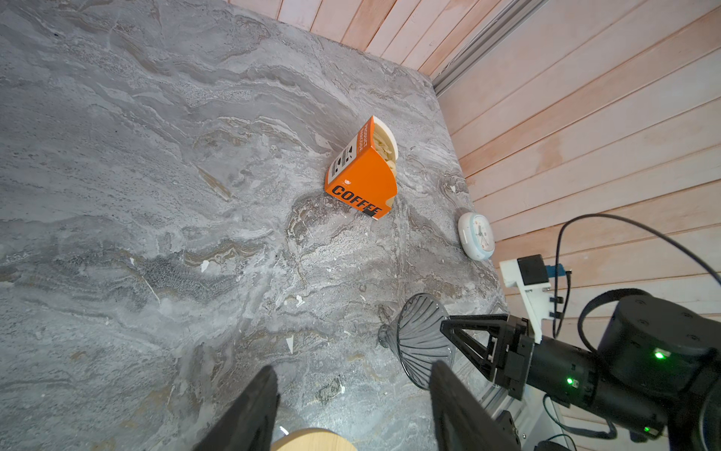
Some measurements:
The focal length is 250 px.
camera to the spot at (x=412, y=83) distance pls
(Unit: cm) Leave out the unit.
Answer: 64.6
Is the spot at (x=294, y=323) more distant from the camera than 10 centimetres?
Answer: Yes
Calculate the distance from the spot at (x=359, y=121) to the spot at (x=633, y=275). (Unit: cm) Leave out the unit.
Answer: 61.6
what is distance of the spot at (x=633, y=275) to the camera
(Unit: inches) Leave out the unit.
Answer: 19.8
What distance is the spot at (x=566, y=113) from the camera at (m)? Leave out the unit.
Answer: 0.544
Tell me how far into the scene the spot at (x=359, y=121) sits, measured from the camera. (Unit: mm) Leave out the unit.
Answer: 491
